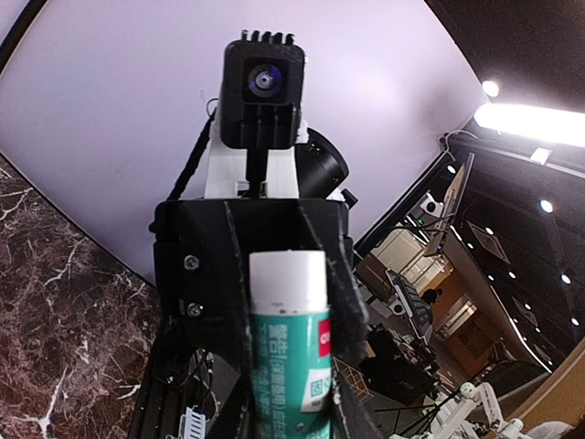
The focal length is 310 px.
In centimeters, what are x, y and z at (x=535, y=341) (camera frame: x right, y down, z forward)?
(469.9, 226.2, 427.9)

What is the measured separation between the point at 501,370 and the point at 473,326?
3161 millimetres

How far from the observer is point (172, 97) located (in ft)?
1.969

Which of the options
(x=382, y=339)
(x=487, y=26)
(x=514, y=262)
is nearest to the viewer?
(x=487, y=26)

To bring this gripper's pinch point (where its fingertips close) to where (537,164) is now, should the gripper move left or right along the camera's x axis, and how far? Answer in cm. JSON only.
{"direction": "right", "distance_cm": 43.2}

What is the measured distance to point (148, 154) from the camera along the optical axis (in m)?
0.631

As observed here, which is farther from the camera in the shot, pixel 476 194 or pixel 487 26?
pixel 476 194

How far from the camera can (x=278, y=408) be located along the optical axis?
72 mm

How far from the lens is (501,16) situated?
4.829 feet

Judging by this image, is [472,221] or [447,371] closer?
[447,371]

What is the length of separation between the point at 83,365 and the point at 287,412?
450mm

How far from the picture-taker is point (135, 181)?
0.645 m

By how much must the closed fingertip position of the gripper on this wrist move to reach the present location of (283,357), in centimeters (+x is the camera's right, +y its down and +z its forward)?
(-0.3, -2.0, -1.8)

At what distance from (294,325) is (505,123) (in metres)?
0.603

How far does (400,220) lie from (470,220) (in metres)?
5.033

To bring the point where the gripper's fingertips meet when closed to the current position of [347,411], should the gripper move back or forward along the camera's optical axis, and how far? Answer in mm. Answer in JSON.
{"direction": "back", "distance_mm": 24}

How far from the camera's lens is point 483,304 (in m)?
4.647

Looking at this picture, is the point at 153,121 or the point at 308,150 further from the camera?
the point at 153,121

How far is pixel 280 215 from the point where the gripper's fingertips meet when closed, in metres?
0.079

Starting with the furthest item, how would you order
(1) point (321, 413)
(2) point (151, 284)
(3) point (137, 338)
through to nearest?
1. (2) point (151, 284)
2. (3) point (137, 338)
3. (1) point (321, 413)

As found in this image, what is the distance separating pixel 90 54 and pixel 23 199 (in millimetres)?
347

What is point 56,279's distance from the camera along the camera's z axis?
440 millimetres

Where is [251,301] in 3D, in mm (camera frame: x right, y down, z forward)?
(-9, 21, 81)

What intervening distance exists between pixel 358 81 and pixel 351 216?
31.1 cm

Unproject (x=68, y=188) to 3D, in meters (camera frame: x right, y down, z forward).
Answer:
(-0.516, -0.076, 0.623)

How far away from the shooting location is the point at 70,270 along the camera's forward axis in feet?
1.593

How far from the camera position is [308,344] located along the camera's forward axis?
7.6cm
